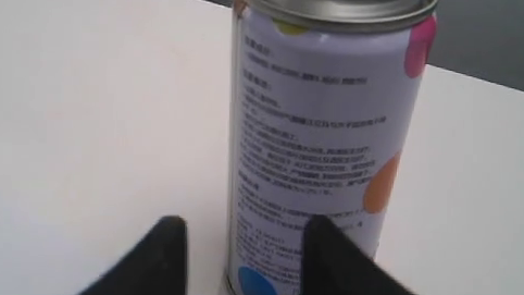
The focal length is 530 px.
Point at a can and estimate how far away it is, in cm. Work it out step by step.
Pixel: (325, 134)
Edges: (229, 111), (410, 116)
Apparent size = √((410 − 229)² + (116 − 111)²) = 181 px
Actual size ≈ 5.6 cm
Depth = focal length × actual size / apparent size = 530 × 5.6 / 181 = 16.4 cm
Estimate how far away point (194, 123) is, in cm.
32.2
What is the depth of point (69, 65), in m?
0.371
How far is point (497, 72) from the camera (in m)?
0.644
